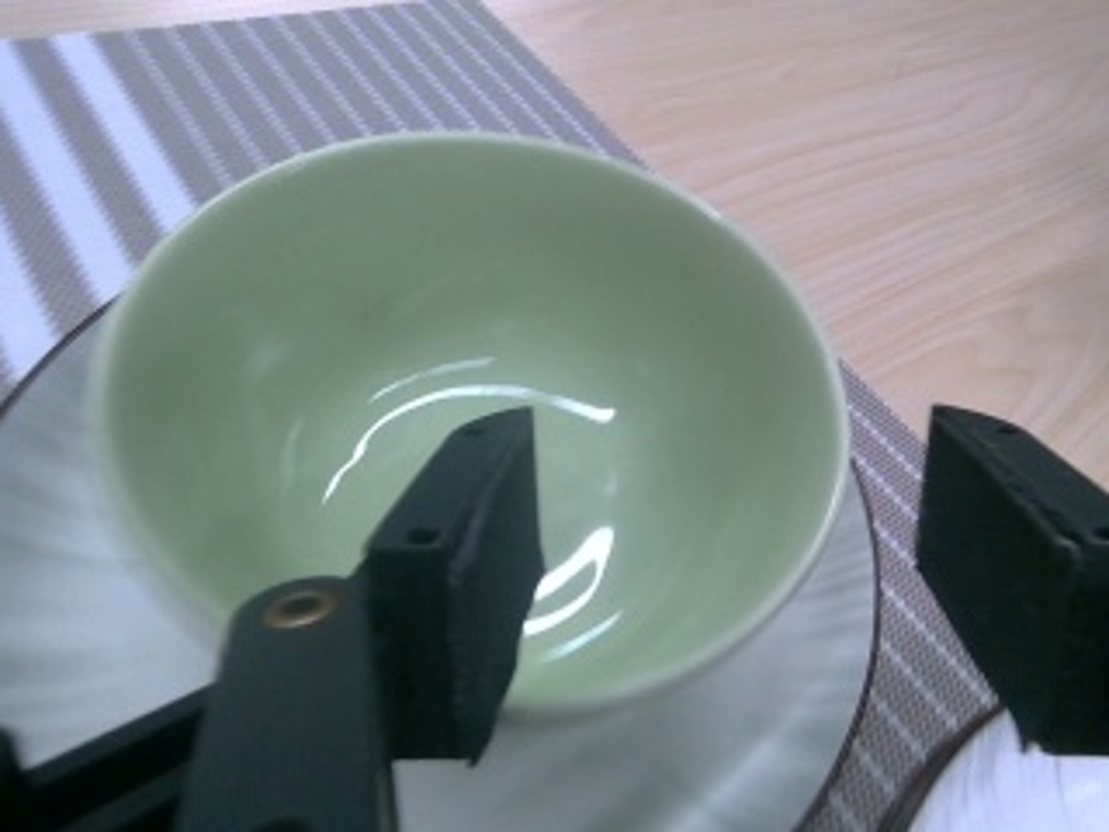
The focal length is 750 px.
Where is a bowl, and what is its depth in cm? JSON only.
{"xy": [428, 282], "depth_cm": 16.8}
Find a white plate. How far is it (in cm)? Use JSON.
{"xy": [67, 650], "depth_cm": 13.7}
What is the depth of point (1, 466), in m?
0.140
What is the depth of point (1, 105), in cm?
23.5
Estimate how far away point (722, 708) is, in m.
0.167
